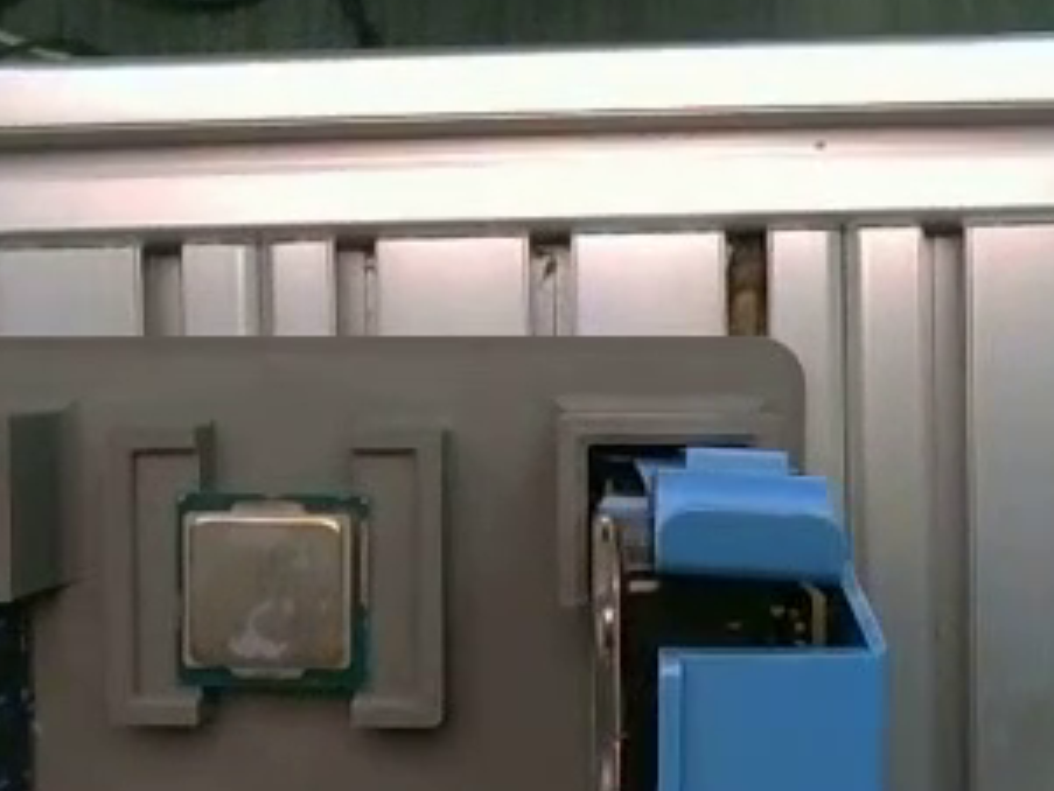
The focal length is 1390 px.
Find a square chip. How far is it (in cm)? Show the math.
Position in the image: (267, 565)
Endpoints: (271, 498), (271, 684)
Span in pixels = 684 - 498 = 186 px
True span: about 3.6 cm
Distance = focal length * true span / span in pixels = 1390 * 3.6 / 186 = 26.9 cm
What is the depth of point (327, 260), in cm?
28.3
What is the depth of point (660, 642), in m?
0.124
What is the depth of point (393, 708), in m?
0.266
